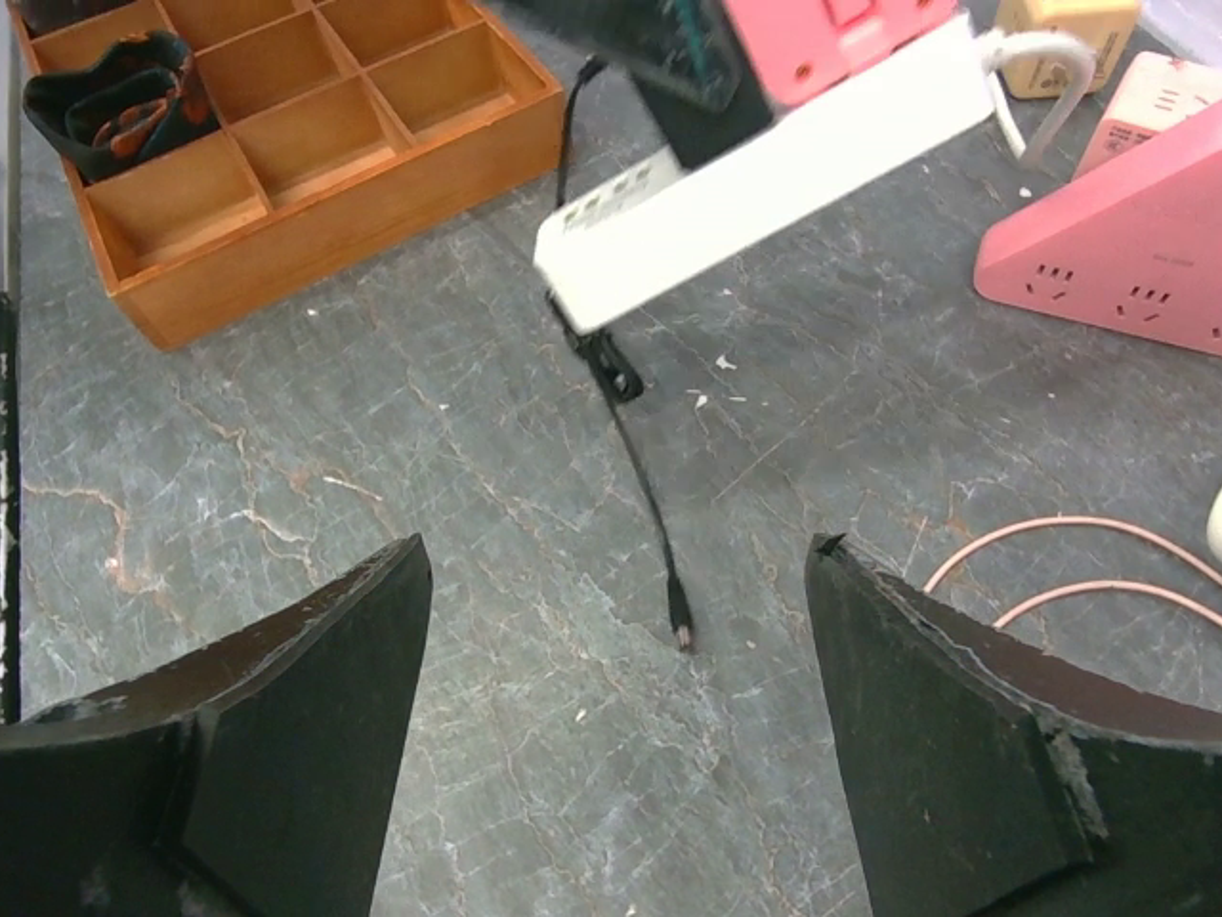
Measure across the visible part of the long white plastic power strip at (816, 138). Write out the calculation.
Physical size ≈ 15.4 cm
Edge pixels: (548, 283), (981, 51)
Size in the image = √((981 − 548)² + (283 − 51)²) = 491 px
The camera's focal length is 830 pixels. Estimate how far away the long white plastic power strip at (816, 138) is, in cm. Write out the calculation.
Depth = focal length × physical size ÷ size in the image = 830 × 15.4 ÷ 491 = 26.0 cm
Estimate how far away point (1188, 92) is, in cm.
39.7
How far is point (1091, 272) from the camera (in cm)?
37.6
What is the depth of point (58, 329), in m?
0.461
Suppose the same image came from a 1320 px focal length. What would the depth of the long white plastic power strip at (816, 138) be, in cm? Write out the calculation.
Depth = focal length × physical size ÷ size in the image = 1320 × 15.4 ÷ 491 = 41.4 cm
